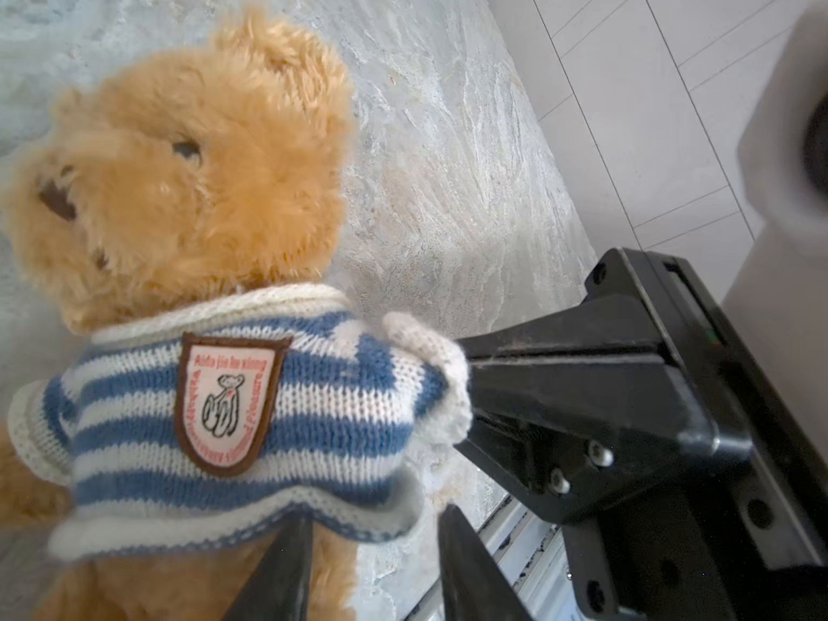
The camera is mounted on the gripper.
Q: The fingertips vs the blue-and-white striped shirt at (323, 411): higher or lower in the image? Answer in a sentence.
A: In the image, the fingertips appear lower than the blue-and-white striped shirt at (323, 411).
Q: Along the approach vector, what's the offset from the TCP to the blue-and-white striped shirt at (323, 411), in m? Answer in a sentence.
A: The remaining forward travel before the fingers are even with the blue-and-white striped shirt at (323, 411) is 0.011 meters.
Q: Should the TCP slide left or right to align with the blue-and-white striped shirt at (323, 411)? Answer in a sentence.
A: From the hand's current position, the blue-and-white striped shirt at (323, 411) is to the left.
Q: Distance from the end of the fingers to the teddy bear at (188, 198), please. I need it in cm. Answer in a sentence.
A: The teddy bear at (188, 198) lies roughly 10.3 centimeters from the fingertips.
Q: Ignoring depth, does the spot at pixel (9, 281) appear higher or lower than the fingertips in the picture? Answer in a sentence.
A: In the picture, the spot at pixel (9, 281) appears higher than the fingertips.
